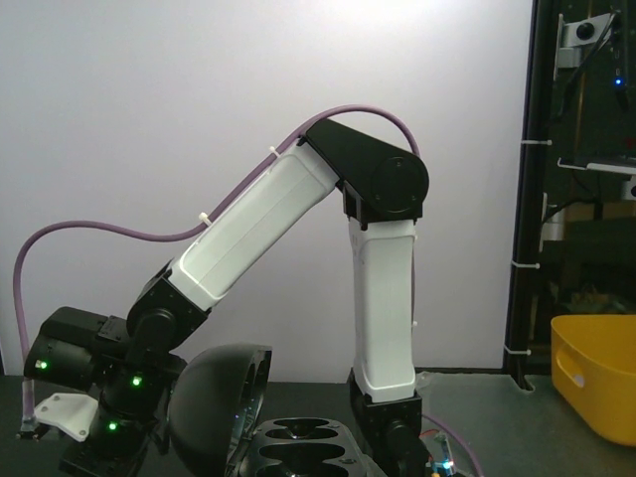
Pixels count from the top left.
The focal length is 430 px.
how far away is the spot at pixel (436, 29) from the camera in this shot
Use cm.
71.4cm.
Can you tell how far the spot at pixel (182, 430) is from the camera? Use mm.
379mm.
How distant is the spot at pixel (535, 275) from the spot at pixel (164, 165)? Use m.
0.682m.
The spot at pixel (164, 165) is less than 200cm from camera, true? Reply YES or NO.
YES.
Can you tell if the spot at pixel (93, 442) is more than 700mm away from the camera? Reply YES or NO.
NO.
